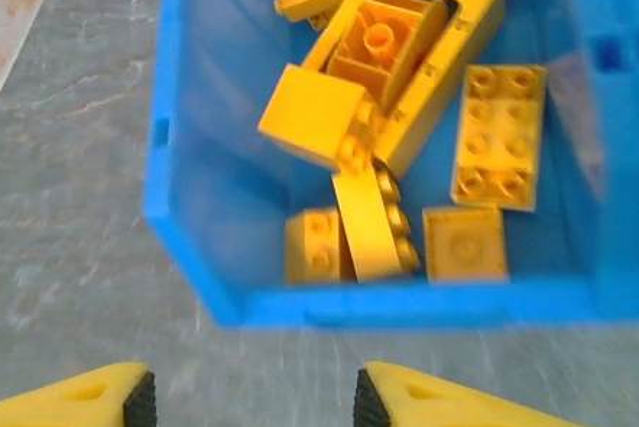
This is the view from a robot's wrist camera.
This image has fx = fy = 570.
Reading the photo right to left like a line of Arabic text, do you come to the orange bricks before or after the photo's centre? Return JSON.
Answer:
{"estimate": "before"}
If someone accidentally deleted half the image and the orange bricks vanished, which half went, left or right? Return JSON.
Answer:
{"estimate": "right"}
